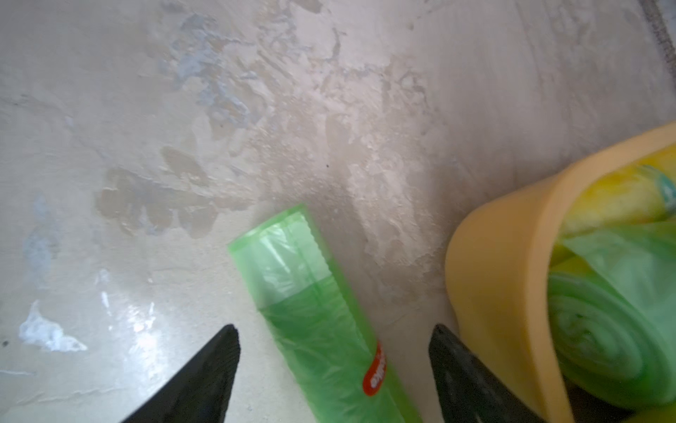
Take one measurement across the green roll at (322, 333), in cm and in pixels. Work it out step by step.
Actual size ≈ 4.1 cm
Endpoints: (282, 355), (362, 312)
Size in pixels = √((362 - 282)² + (355 - 312)²) = 91 px
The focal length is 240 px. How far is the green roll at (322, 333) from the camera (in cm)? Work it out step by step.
Depth = focal length × actual size / size in pixels = 240 × 4.1 / 91 = 10.8 cm
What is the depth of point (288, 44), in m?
0.148
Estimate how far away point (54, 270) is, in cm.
11.8
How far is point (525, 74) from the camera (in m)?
0.182
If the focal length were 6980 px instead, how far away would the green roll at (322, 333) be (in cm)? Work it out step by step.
Depth = focal length × actual size / size in pixels = 6980 × 4.1 / 91 = 314.5 cm
